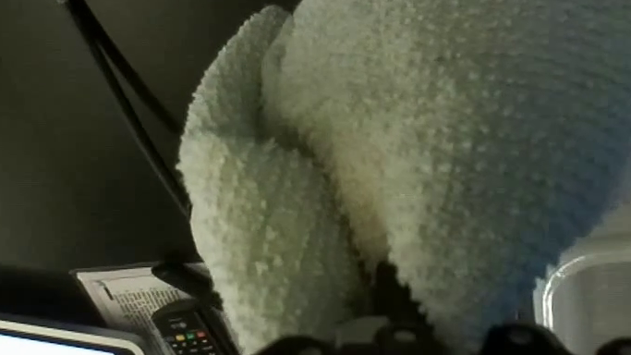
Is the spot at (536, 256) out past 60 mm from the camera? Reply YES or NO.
YES

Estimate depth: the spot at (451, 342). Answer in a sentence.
I'd say 136 mm.

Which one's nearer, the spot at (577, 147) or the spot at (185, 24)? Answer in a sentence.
The spot at (577, 147) is closest.

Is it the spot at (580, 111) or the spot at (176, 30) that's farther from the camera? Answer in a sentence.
The spot at (176, 30) lies farther out.

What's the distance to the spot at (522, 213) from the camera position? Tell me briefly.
Around 137 mm.

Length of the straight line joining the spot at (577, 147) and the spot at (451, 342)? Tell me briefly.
Just about 47 mm.

